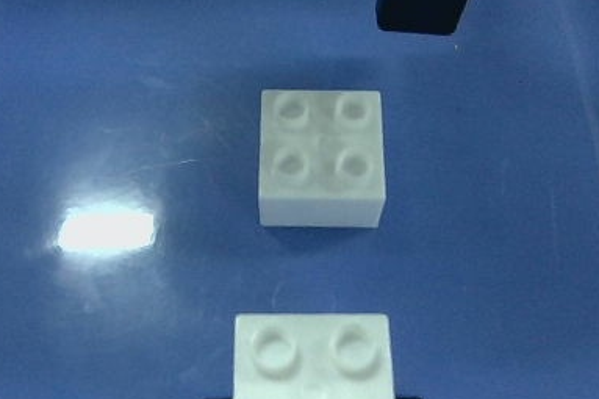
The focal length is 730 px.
[INFO] width (the block at [321, 136]): 3.1 cm
[INFO] viewer distance to the block at [321, 136]: 18.7 cm
